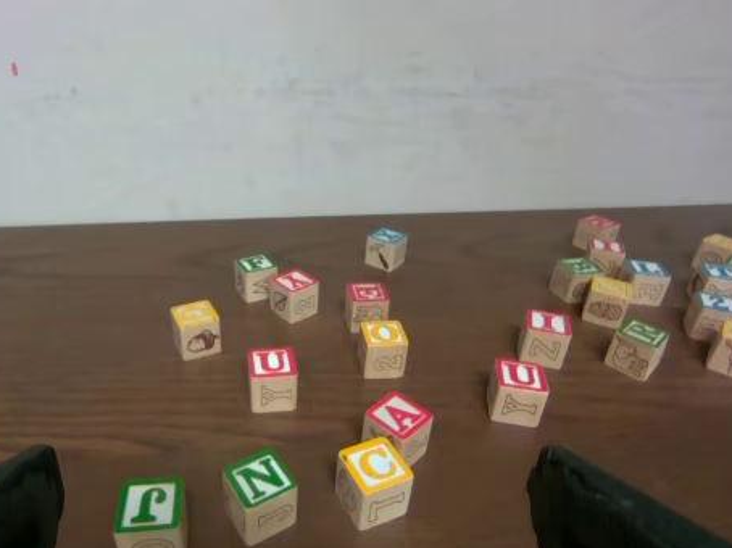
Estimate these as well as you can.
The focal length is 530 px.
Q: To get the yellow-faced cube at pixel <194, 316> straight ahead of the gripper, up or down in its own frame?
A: Down.
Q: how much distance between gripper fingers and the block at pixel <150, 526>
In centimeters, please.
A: 17.5 cm.
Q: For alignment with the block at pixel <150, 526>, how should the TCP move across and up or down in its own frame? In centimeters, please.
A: Left by 6.4 cm, down by 13.0 cm.
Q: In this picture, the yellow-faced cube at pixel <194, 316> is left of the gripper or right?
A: Left.
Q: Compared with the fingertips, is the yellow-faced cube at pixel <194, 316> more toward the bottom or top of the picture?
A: Top.
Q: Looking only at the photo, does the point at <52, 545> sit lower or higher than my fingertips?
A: Lower.
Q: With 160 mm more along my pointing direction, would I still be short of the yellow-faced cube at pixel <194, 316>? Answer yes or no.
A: Yes.
